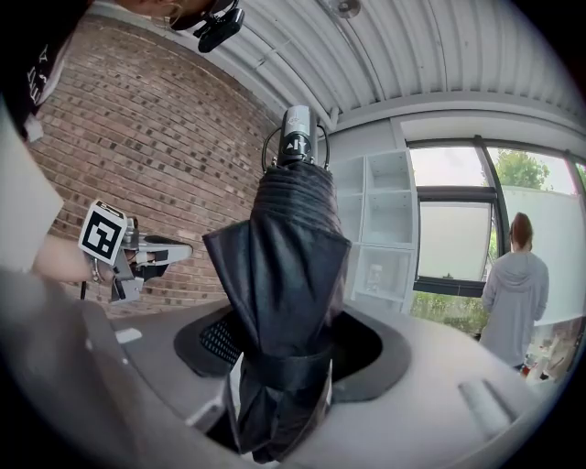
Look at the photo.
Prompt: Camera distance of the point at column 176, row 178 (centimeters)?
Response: The camera sees the point at column 176, row 178 at a depth of 67.8 cm.

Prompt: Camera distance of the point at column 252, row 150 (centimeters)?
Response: The camera sees the point at column 252, row 150 at a depth of 105.7 cm.

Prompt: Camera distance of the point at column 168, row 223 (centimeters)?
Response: The camera sees the point at column 168, row 223 at a depth of 67.1 cm.

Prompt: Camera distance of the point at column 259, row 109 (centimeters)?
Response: The camera sees the point at column 259, row 109 at a depth of 104.4 cm.

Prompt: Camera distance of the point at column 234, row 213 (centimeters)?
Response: The camera sees the point at column 234, row 213 at a depth of 100.7 cm.

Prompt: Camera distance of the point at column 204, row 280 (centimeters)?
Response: The camera sees the point at column 204, row 280 at a depth of 85.3 cm.

